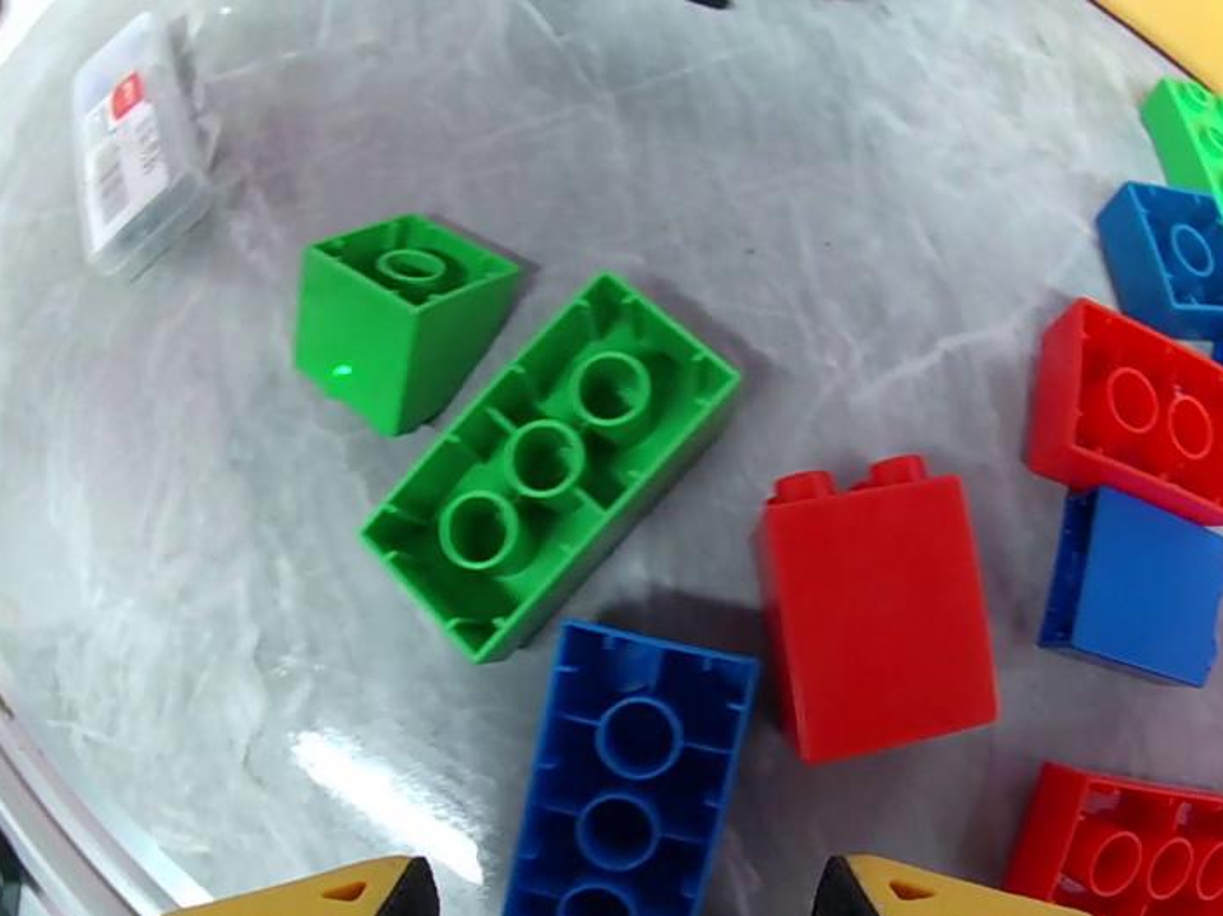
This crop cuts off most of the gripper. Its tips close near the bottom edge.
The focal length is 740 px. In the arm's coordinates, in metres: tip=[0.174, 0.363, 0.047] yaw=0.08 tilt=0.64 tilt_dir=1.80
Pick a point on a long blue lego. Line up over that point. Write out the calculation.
Long blue lego: pixel (624, 812)
Where the gripper would land: (646, 856)
Offset right in the image ≈ -0.004 m
Offset up in the image ≈ 0.006 m
Image right, in the arm's axes = (cos(yaw), sin(yaw)) = (cos(0.08), sin(0.08)) = (0.997, 0.080)
Image up, in the arm's axes = (-sin(yaw), cos(yaw)) = (-0.080, 0.997)
Move = offset right · image right + offset up · image up = -0.004 · (0.997, 0.080) + 0.006 · (-0.080, 0.997) = (-0.004, 0.006) m
Goal = tip + move = (0.174, 0.363) + (-0.004, 0.006) = (0.170, 0.369) m
Distance to move = √((-0.004)² + 0.006²) = 0.007 m
Lined up already (within 0.02 m)? 0.007 < 0.02, so yes
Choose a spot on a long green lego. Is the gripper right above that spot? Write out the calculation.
Long green lego: pixel (541, 458)
Where the gripper would land: (646, 856)
Offset right in the image ≈ -0.017 m
Offset up in the image ≈ 0.066 m
Image right, in the arm's axes = (cos(yaw), sin(yaw)) = (cos(0.08), sin(0.08)) = (0.997, 0.080)
Image up, in the arm's axes = (-sin(yaw), cos(yaw)) = (-0.080, 0.997)
Move = offset right · image right + offset up · image up = -0.017 · (0.997, 0.080) + 0.066 · (-0.080, 0.997) = (-0.022, 0.064) m
Goal = tip + move = (0.174, 0.363) + (-0.022, 0.064) = (0.152, 0.427) m
Distance to move = √((-0.022)² + 0.064²) = 0.068 m
Lined up (within 0.02 m)? 0.068 ≥ 0.02, so no
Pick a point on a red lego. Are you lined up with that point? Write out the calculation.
Red lego: pixel (875, 606)
Where the gripper would land: (646, 856)
Offset right in the image ≈ 0.035 m
Offset up in the image ≈ 0.038 m
Image right, in the arm's axes = (cos(yaw), sin(yaw)) = (cos(0.08), sin(0.08)) = (0.997, 0.080)
Image up, in the arm's axes = (-sin(yaw), cos(yaw)) = (-0.080, 0.997)
Move = offset right · image right + offset up · image up = 0.035 · (0.997, 0.080) + 0.038 · (-0.080, 0.997) = (0.032, 0.041) m
Goal = tip + move = (0.174, 0.363) + (0.032, 0.041) = (0.206, 0.404) m
Distance to move = √(0.032² + 0.041²) = 0.052 m
Lined up (within 0.02 m)? 0.052 ≥ 0.02, so no
